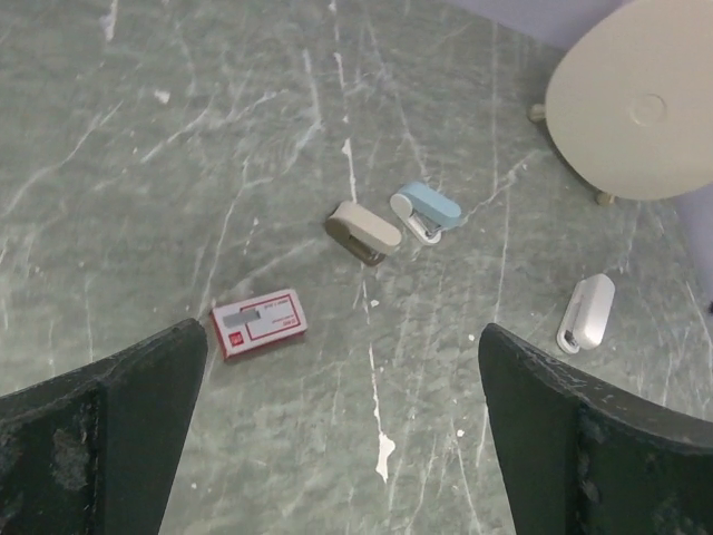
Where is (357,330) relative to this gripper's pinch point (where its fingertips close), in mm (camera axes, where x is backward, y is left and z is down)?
(-277, -6, 37)

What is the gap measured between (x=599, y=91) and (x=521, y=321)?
296 mm

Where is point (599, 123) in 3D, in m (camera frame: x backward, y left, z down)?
(-0.595, -0.304, -0.180)

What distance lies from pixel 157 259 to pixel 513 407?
0.32 m

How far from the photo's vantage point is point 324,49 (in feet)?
1.74

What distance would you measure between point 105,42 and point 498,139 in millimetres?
450

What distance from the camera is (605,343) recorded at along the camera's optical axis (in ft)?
1.89

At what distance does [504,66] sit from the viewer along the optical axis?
687 millimetres

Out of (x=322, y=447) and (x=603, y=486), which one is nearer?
(x=603, y=486)

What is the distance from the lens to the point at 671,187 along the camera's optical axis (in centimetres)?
58.4

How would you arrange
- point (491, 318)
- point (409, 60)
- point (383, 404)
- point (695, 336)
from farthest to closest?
point (695, 336)
point (409, 60)
point (491, 318)
point (383, 404)

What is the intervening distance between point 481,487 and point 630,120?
453 millimetres

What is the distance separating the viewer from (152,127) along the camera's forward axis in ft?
1.32

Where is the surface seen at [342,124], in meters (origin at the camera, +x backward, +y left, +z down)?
(-0.504, 0.014, -0.150)

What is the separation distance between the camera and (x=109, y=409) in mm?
91

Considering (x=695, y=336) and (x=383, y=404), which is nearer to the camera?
(x=383, y=404)

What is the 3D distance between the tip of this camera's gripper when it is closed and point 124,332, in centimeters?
24.9

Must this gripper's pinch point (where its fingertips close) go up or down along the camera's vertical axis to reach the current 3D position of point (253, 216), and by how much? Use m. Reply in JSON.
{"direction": "up", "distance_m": 0.062}

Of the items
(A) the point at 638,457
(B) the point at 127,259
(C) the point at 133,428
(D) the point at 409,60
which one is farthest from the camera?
(D) the point at 409,60

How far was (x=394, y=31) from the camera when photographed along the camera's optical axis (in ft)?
1.96

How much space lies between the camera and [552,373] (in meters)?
0.10

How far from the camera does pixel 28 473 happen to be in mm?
69

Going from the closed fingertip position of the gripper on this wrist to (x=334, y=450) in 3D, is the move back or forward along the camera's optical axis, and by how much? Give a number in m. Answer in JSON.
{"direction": "forward", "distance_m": 0.230}

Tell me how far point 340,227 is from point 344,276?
0.04 meters

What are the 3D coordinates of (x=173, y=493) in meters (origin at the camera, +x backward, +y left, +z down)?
(-0.319, 0.122, 0.151)

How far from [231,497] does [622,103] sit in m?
0.58

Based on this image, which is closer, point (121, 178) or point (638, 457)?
point (638, 457)
